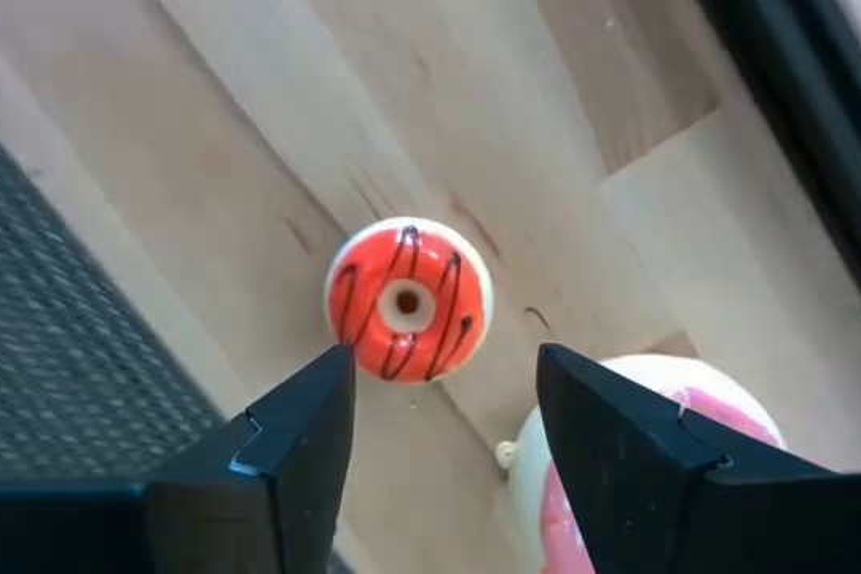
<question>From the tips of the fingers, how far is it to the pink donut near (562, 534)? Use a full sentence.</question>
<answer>The gap from the gripper tips to the pink donut near (562, 534) is around 7.7 cm.</answer>
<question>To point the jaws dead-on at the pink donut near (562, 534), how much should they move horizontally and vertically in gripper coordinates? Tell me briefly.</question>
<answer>Move 3.5 cm right and 6.5 cm down.</answer>
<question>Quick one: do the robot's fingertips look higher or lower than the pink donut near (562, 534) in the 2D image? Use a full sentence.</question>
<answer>In the 2D image, the robot's fingertips appear higher than the pink donut near (562, 534).</answer>
